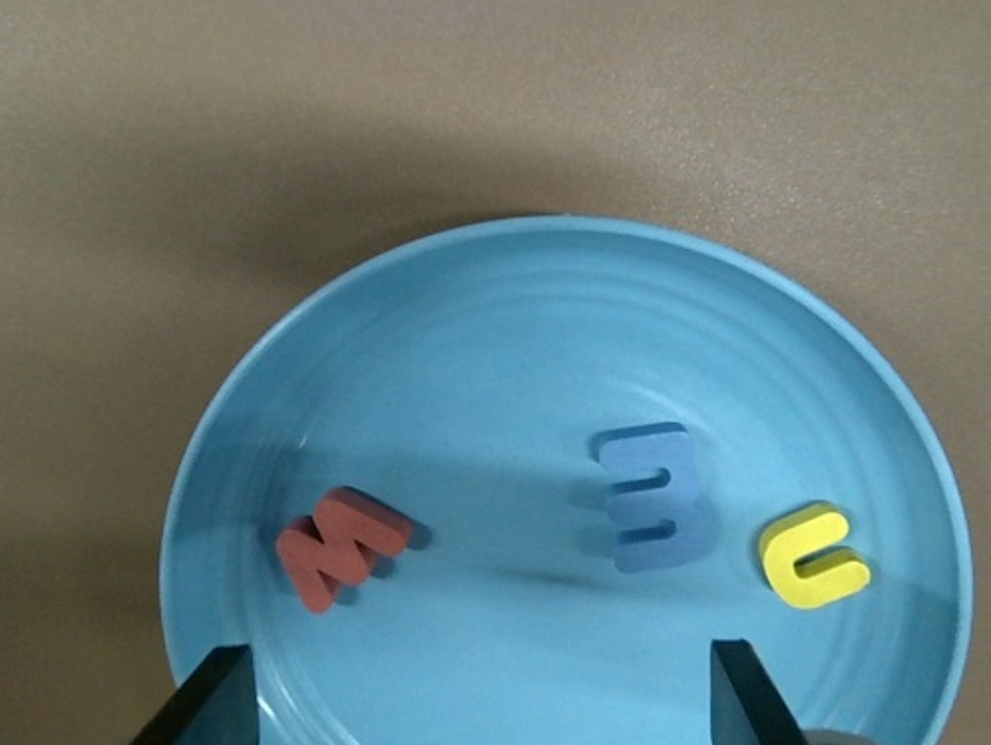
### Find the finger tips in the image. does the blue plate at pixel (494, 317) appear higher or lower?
higher

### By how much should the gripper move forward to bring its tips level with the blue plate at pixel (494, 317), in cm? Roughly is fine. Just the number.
4

